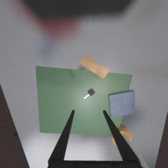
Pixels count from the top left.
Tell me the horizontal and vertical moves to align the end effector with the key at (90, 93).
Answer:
right: 12 mm / up: 1 mm
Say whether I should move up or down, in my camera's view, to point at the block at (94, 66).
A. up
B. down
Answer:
A
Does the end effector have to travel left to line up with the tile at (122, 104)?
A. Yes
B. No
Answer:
B
